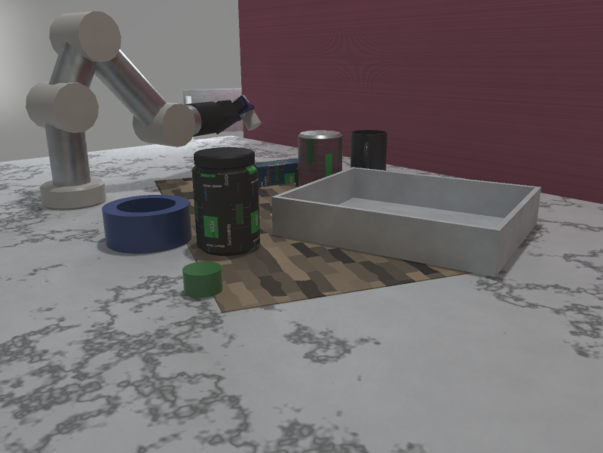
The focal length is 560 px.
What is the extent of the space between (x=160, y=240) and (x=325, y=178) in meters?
0.28

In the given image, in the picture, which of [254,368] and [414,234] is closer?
[254,368]

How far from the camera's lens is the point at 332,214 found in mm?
709

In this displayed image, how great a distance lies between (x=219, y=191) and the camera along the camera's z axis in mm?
660

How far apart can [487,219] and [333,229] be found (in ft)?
0.83

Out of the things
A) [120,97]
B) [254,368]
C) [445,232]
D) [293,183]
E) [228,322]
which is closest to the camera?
[254,368]

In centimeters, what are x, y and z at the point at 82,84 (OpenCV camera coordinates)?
(-34.8, -22.6, 89.6)

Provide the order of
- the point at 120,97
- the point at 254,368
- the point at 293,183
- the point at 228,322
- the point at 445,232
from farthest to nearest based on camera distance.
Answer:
the point at 293,183, the point at 120,97, the point at 445,232, the point at 228,322, the point at 254,368

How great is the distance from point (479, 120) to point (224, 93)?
160.4cm

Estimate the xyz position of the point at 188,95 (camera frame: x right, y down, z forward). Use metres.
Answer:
(-0.497, -0.577, 2.486)

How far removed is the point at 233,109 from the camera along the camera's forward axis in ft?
3.81

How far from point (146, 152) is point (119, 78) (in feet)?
1.70

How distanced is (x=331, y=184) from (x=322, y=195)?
0.03 m

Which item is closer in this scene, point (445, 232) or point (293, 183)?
point (445, 232)

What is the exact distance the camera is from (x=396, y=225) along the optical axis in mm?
666

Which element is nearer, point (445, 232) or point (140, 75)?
point (445, 232)

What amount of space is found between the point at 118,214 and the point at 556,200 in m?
0.69

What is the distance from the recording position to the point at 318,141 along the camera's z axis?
2.956ft

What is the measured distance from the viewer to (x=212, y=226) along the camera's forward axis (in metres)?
0.68

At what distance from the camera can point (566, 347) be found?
0.47 m

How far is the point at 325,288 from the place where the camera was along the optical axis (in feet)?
1.95

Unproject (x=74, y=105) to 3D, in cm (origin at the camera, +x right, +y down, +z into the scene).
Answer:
(-35.4, -18.8, 87.7)

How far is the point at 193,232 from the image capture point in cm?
78.5
